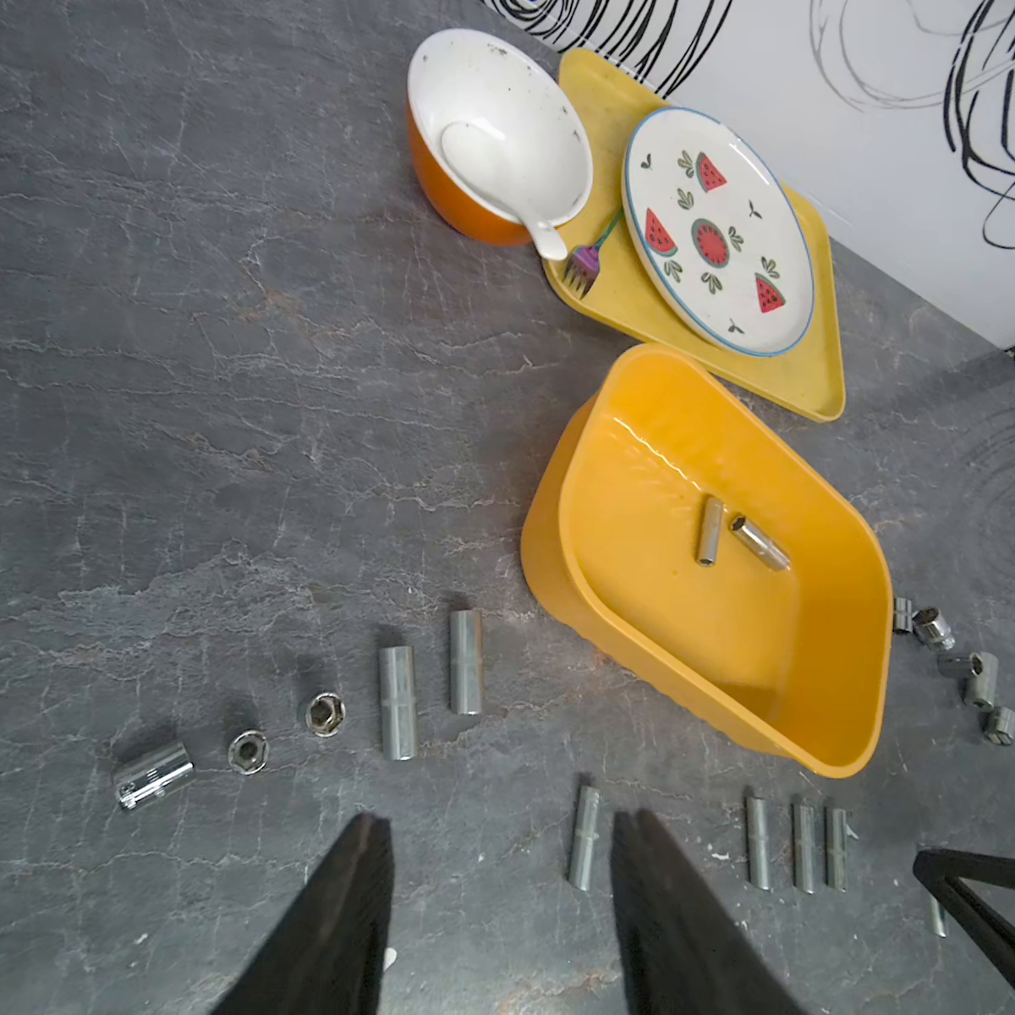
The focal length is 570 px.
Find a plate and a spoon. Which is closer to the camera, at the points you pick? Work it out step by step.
Plate: at (711, 216), depth ≈ 47.1 cm
Spoon: at (474, 153), depth ≈ 36.1 cm
Compare the depths: 36.1 < 47.1
Answer: spoon
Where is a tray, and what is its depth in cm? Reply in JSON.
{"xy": [796, 378], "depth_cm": 48.6}
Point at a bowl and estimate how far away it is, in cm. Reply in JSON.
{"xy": [480, 82], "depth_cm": 34.2}
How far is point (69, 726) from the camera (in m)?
0.218
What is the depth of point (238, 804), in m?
0.238
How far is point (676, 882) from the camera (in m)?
0.073
